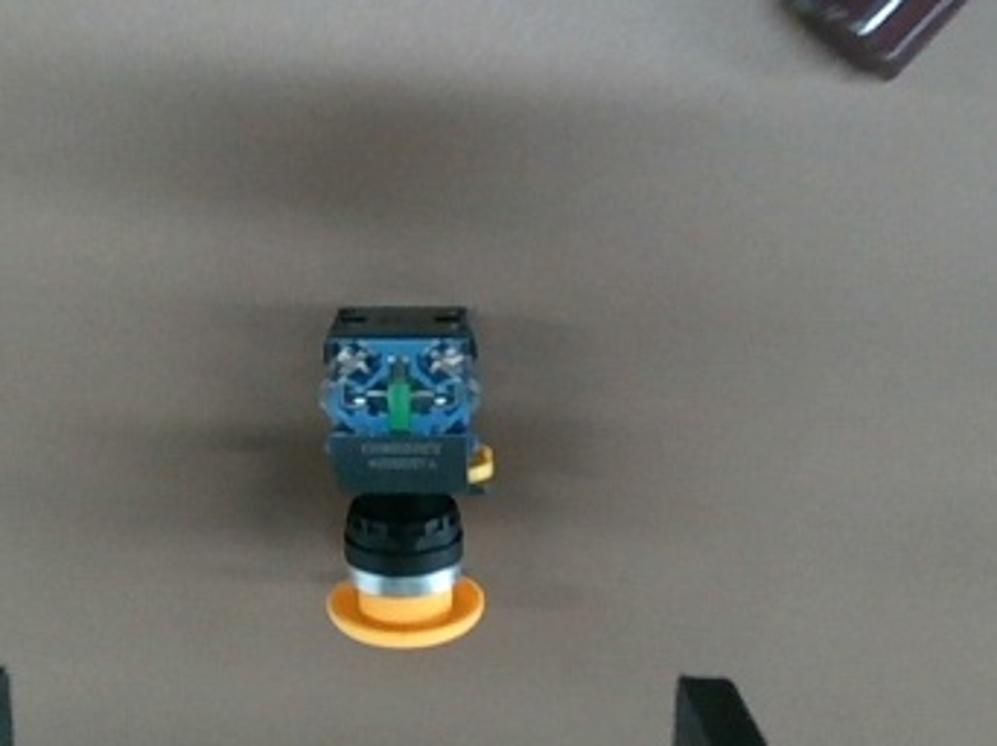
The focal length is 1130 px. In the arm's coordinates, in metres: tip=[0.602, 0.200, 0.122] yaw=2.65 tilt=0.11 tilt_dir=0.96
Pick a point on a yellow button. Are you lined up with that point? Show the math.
Yellow button: at (400, 496)
Going straight down, the gripper lands at: (381, 452)
Error right in the picture ≈ 0.004 m
Error up in the picture ≈ -0.015 m
Picture right, in the arm's axes = (cos(yaw), sin(yaw)) = (cos(2.65), sin(2.65)) = (-0.882, 0.472)
Picture up, in the arm's axes = (-sin(yaw), cos(yaw)) = (-0.472, -0.882)
Move = error right * picture right + error up * picture up = 0.004 * (-0.882, 0.472) + (-0.015) * (-0.472, -0.882) = (0.004, 0.015) m
New position = tip + move = (0.602, 0.200) + (0.004, 0.015) = (0.606, 0.215) m
Length of the move = sqrt(0.004^2 + 0.015^2) = 0.016 m
Lined up (within 0.02 m)? 0.016 < 0.02, so yes
